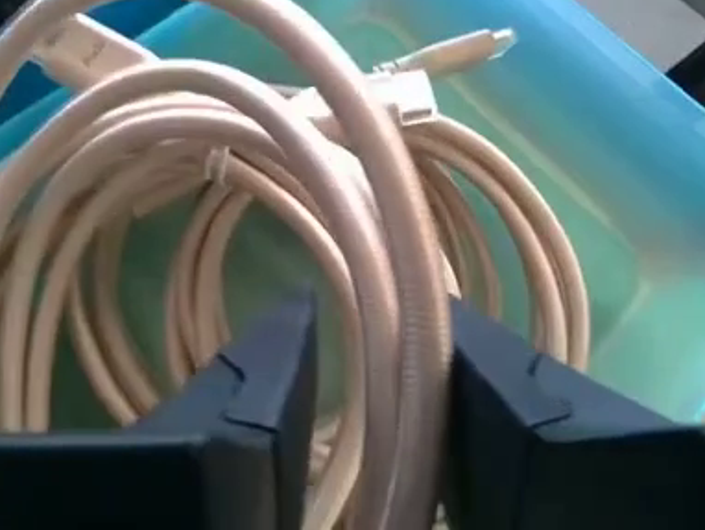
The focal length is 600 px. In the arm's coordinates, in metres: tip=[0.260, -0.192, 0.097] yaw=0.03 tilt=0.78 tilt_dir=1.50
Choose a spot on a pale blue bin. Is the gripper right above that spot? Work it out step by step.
Pale blue bin: at (687, 216)
Spot straight below the gripper: (368, 299)
Gap right in the picture ≈ 0.137 m
Gap up in the picture ≈ 0.055 m
Picture right, in the arm's axes = (cos(yaw), sin(yaw)) = (cos(0.03), sin(0.03)) = (1.000, 0.030)
Picture up, in the arm's axes = (-sin(yaw), cos(yaw)) = (-0.030, 1.000)
Move = gap right × picture right + gap up × picture up = 0.137 × (1.000, 0.030) + 0.055 × (-0.030, 1.000) = (0.135, 0.059) m
New position = tip + move = (0.260, -0.192) + (0.135, 0.059) = (0.395, -0.133) m
Length of the move = √(0.135² + 0.059²) = 0.147 m
Lined up (within 0.02 m)? 0.147 ≥ 0.02, so no
